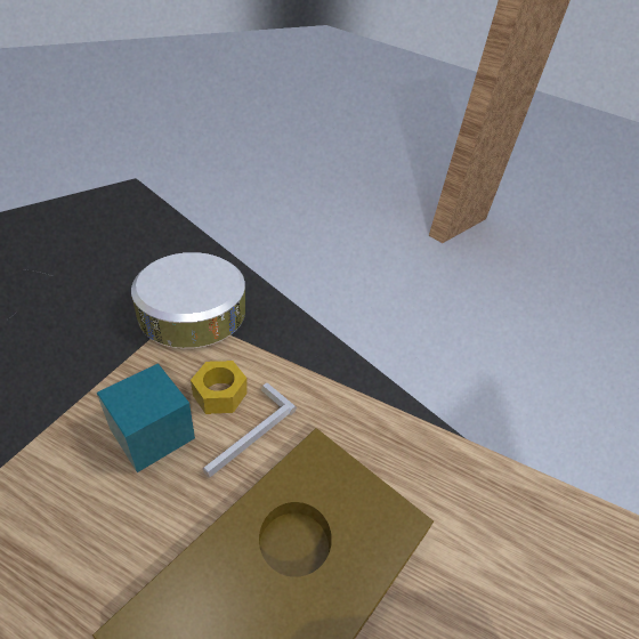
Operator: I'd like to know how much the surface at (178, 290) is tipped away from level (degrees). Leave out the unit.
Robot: 0
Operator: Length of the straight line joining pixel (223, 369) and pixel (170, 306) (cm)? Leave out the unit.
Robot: 6
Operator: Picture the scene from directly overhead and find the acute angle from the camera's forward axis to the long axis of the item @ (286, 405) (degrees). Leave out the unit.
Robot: 38
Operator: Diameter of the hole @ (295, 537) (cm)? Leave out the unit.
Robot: 4
